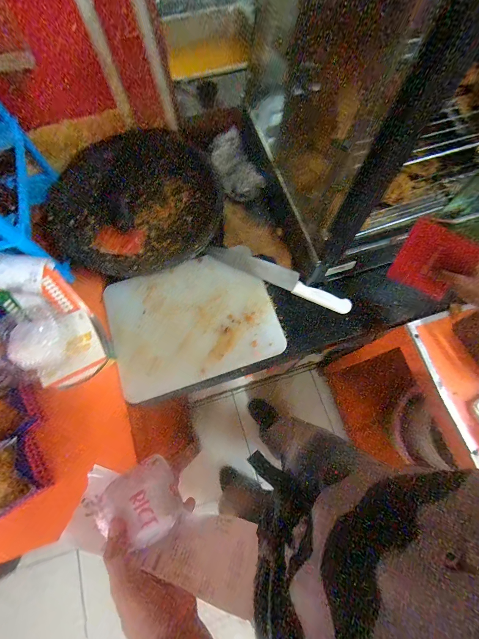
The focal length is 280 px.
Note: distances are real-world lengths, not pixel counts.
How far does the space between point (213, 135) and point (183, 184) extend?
14.7 centimetres

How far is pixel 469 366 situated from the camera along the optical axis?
23.40 inches

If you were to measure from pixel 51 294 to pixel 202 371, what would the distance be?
1.064 feet

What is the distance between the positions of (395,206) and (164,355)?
569mm

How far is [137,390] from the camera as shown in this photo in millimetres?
582

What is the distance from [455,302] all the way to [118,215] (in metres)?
0.799

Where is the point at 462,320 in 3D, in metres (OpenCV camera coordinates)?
(0.480, 0.001, 0.601)

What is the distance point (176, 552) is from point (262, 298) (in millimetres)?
475

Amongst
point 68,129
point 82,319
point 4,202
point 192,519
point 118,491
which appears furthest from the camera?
point 68,129

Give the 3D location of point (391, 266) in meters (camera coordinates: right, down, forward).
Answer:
(0.337, -0.117, 0.617)

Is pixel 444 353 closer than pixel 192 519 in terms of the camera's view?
No

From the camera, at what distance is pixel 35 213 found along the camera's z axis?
0.633 m

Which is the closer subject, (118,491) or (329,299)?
(118,491)

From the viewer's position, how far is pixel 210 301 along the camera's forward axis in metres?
0.649

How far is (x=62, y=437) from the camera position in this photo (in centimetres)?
59.6

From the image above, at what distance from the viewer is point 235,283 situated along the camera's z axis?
2.186 ft

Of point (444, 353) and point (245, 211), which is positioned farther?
point (245, 211)

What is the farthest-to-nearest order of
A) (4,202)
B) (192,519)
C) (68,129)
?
(68,129), (4,202), (192,519)

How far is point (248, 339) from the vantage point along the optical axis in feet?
2.006

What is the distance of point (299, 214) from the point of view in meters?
0.663

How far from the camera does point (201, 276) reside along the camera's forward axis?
2.169 feet

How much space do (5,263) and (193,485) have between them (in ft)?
3.507

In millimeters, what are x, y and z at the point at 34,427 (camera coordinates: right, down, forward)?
(-417, 220, 568)
